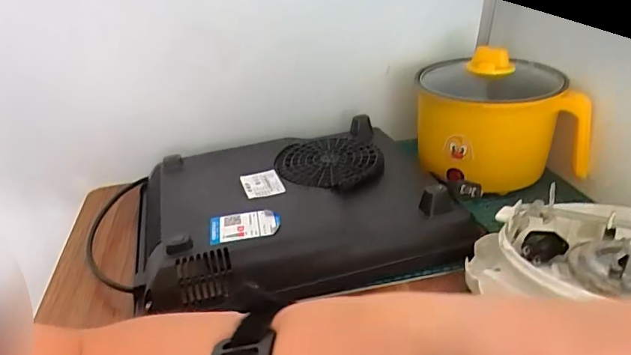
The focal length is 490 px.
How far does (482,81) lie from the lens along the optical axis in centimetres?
59.2

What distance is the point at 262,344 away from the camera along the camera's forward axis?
0.229 metres

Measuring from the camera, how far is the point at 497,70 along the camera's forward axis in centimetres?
54.3

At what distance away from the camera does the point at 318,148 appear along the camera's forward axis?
0.599 metres

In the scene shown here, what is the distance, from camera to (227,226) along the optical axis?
0.467 metres

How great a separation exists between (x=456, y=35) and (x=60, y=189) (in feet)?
2.515

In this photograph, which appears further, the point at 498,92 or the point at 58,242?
the point at 58,242

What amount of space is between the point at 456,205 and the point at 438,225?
0.029 meters

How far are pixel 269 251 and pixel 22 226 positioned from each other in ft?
2.572

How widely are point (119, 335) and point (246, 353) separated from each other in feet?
0.317

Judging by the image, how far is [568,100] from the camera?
53.6 cm

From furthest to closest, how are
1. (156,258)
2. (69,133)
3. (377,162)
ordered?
(69,133), (377,162), (156,258)

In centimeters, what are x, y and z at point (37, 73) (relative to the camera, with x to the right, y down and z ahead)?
(-45.2, -16.9, 79.7)

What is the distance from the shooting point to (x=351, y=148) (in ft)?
1.963

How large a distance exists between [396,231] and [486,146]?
0.597ft

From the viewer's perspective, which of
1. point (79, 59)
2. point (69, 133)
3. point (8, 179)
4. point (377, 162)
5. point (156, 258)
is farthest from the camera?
point (8, 179)

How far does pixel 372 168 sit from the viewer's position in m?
0.545

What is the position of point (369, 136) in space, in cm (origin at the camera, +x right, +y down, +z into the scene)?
(6.9, -5.3, 63.0)

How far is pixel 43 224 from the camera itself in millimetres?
1007

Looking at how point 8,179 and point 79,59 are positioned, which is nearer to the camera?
point 79,59

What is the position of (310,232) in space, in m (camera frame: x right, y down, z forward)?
(-0.004, 0.050, 0.445)

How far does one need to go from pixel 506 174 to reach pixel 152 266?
1.337 ft
